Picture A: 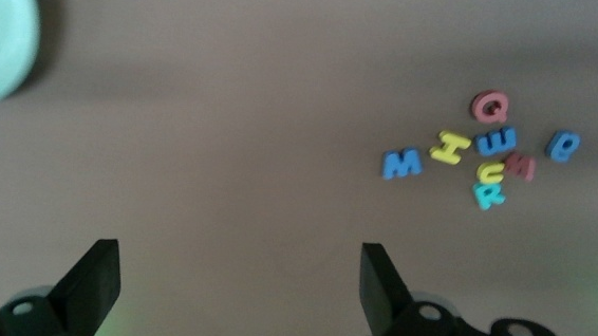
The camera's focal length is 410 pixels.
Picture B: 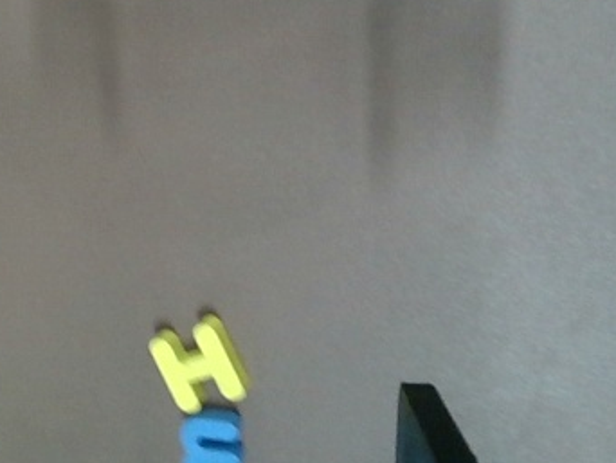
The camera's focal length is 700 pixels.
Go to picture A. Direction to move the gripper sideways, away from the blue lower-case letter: left.
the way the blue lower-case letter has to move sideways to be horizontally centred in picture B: right.
